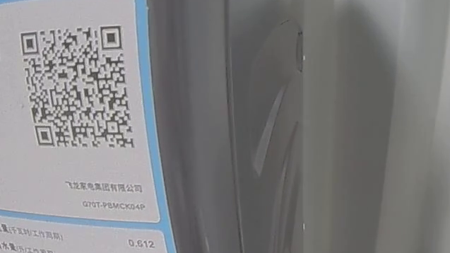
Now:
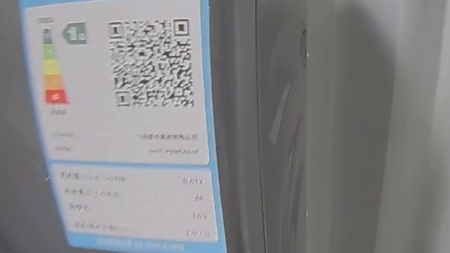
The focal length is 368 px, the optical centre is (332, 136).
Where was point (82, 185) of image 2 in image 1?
[12, 239]
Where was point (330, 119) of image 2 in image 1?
[328, 125]
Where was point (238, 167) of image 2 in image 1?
[201, 224]
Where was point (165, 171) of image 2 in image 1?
[107, 228]
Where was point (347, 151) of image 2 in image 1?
[346, 159]
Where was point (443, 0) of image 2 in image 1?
[447, 0]
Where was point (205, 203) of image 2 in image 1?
out of view
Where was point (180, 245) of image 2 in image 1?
out of view
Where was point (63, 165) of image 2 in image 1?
out of view
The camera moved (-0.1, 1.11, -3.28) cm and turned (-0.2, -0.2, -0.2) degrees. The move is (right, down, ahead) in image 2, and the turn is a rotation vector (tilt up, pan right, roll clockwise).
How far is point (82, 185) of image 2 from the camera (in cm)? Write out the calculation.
Same point in image 1: (12, 239)
Lens distortion: too large to triangulate
Depth ~ 11.6 cm
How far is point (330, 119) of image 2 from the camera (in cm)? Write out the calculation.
Same point in image 1: (328, 125)
Lens distortion: small
With the camera's turn undone = (328, 125) rotated by (0.2, 0.2, 0.2) degrees = (329, 124)
Shift in y = 124 - 119 = 5 px, too small to triangulate
Depth ~ 71.8 cm
